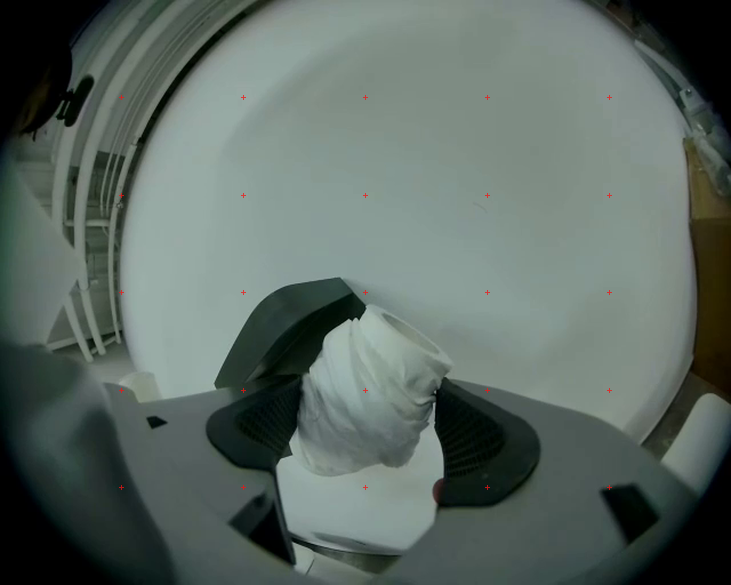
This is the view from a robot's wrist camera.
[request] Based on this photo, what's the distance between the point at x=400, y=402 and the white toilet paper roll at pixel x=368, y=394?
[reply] About 14 mm
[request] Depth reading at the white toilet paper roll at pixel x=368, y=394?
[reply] About 64 mm
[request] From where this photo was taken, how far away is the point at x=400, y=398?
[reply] About 64 mm
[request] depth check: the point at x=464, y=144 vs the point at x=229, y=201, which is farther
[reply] The point at x=229, y=201
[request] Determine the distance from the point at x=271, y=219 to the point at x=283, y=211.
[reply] About 18 mm
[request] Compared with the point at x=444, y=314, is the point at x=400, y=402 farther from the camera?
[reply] Nope
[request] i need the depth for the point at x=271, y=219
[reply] About 165 mm
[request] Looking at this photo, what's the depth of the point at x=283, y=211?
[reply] About 160 mm
